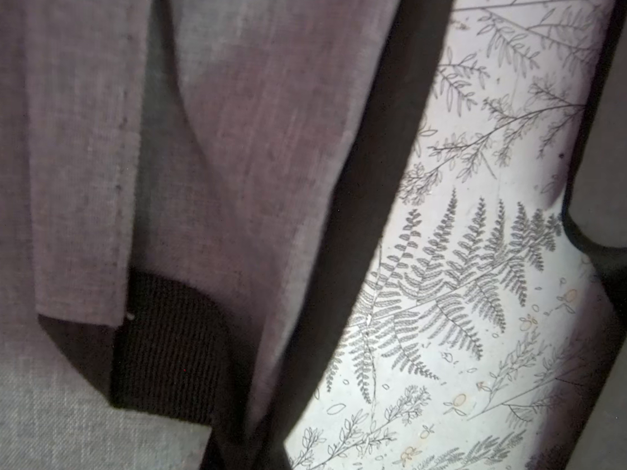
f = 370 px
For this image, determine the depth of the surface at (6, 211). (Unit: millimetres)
Depth: 75 millimetres.
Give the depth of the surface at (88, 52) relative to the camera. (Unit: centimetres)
I'd say 6.0 centimetres.
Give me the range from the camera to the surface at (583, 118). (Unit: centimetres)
About 19.9 centimetres from the camera.
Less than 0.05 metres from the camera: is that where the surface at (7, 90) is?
no
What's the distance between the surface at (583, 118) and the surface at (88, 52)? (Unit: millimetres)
Roughly 219 millimetres.
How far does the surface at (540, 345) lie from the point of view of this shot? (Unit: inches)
That's 9.9 inches.
